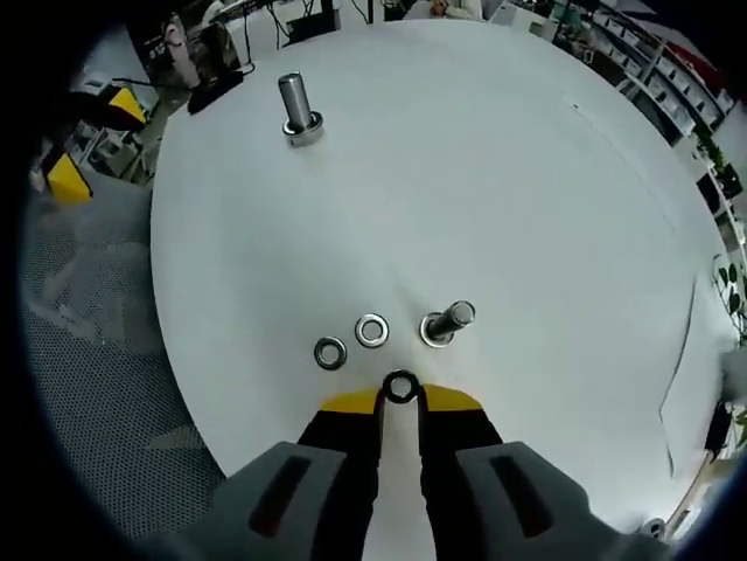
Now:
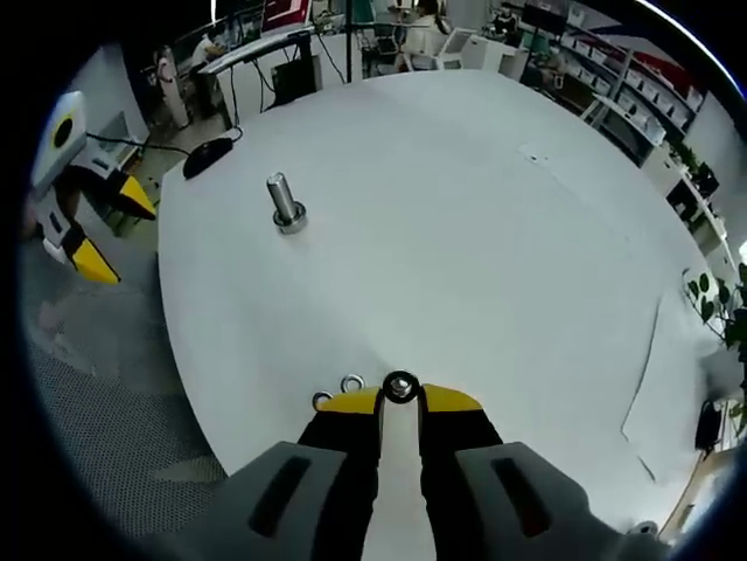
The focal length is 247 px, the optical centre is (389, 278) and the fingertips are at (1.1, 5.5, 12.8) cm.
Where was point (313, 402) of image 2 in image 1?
[315, 352]
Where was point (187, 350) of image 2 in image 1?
[170, 291]
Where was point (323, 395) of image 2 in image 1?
[330, 344]
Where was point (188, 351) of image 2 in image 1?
[171, 293]
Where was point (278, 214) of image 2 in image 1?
[289, 122]
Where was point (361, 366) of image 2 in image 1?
[380, 305]
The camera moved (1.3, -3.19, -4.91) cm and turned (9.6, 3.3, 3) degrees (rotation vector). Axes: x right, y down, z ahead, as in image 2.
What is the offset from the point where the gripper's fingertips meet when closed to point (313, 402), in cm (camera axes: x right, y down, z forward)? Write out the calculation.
Match in image 1: (315, 352)
Lens distortion: too large to triangulate
Estimated depth ≈ 17.7 cm
Right of the camera ≈ -6.2 cm
Down from the camera ≈ 10.1 cm
Offset = (right, down, depth) - fingertips = (-6.2, 10.1, 17.7) - (1.1, 5.5, 12.8) = (-7.3, 4.6, 4.9) cm
If I closed now, would that point be between the fingertips? no
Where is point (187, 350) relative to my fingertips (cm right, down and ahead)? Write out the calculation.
Match in image 1: (170, 291)
Lens distortion: significant, but it mostly cancels in the depth
Corrected for the turn = (170, 291) rotated by (-9.6, -3.3, -3) degrees = (139, 348)
Shift in x = 139 - 187 = -48 px
Pixels from centre = 139 - 389 = -250 px
Depth = (focal length · move right - pixels from centre · move ahead) / shift = (247 · 1.3 - (-250) · (-4.91)) / (-48) = (321.1 - 1227.5) / (-48) = -906.4 / (-48) = 18.9 cm
Right of the camera ≈ -21.5 cm
Down from the camera ≈ 7.6 cm
Offset = (right, down, depth) - fingertips = (-21.5, 7.6, 18.9) - (1.1, 5.5, 12.8) = (-22.6, 2.1, 6.1) cm
If I closed now, would that point be between the fingertips? no
